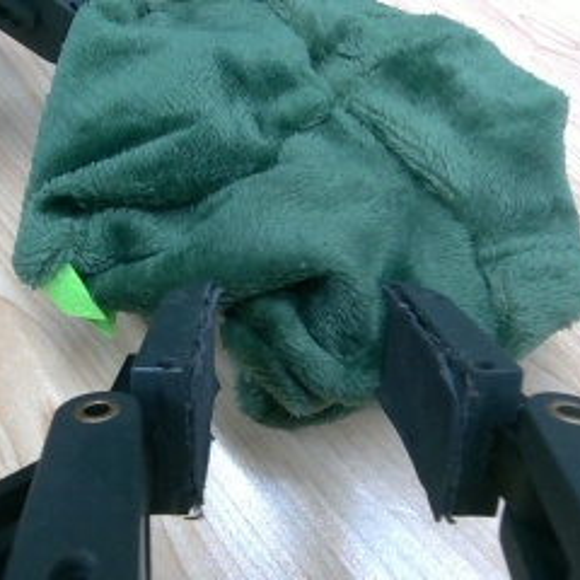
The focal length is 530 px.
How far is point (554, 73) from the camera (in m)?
0.239
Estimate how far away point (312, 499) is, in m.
0.140
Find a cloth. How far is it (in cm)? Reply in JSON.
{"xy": [312, 155], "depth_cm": 13.3}
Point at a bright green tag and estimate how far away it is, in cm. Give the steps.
Position in the image: (73, 296)
Endpoints: (53, 275), (109, 331)
Size in pixels = √((109 - 53)² + (331 - 275)²) = 79 px
Physical size ≈ 2.0 cm
Distance = focal length · physical size / size in pixels = 530 · 2.0 / 79 = 13.4 cm
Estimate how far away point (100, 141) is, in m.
0.133
